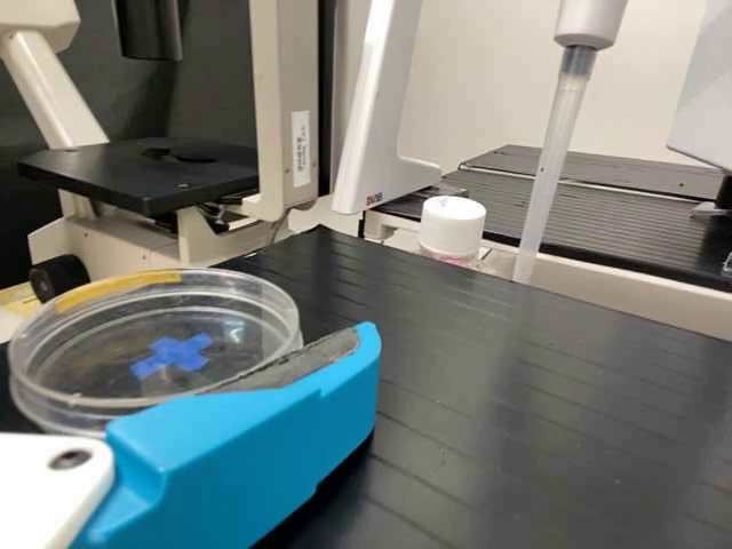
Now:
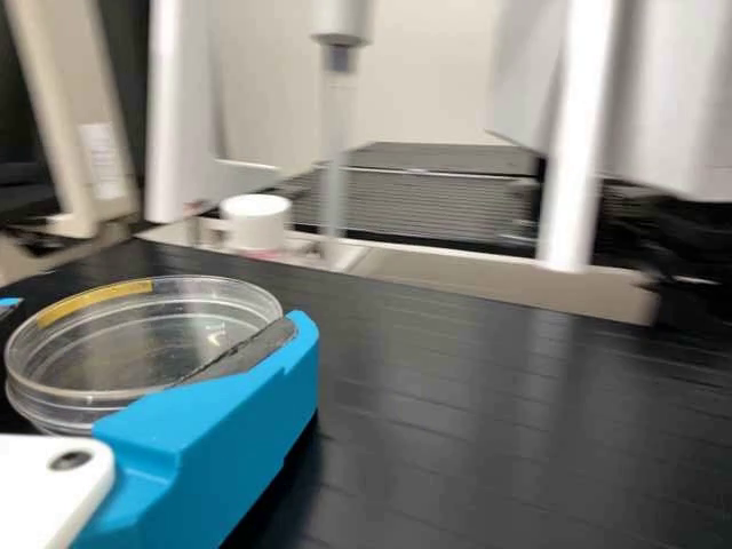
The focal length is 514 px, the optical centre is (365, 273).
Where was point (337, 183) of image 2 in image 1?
[551, 193]
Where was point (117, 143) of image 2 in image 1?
[314, 131]
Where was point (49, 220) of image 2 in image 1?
[245, 201]
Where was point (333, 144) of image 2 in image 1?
[549, 150]
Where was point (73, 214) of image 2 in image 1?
[269, 198]
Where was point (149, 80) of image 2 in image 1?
[348, 71]
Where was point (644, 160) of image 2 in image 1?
out of view
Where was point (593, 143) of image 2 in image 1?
out of view
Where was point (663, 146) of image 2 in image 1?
out of view
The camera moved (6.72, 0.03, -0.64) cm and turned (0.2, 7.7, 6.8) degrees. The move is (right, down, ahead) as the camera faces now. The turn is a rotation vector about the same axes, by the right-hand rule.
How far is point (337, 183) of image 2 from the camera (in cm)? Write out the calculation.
Same point in image 1: (551, 193)
Lens distortion: small
With the camera's turn undone = (551, 193) rotated by (-0.2, -7.7, -6.8) degrees = (466, 181)
Shift in x = 466 - 337 = 129 px
Pixels from centre = 466 - 365 = 101 px
Depth = (focal length × move right - pixels from centre × move ahead) / shift = (514 × 6.72 - 101 × (-0.64)) / 129 = (3454.08 - (-64.64)) / 129 = 3518.72 / 129 = 27.3 cm
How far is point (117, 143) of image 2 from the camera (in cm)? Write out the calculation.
Same point in image 1: (314, 131)
Lens distortion: small
With the camera's turn undone = (314, 131) rotated by (-0.2, -7.7, -6.8) degrees = (226, 141)
Shift in x = 226 - 117 = 109 px
Pixels from centre = 226 - 365 = -139 px
Depth = (focal length × move right - pixels from centre × move ahead) / shift = (514 × 6.72 - (-139) × (-0.64)) / 109 = (3454.08 - 88.96) / 109 = 3365.12 / 109 = 30.9 cm
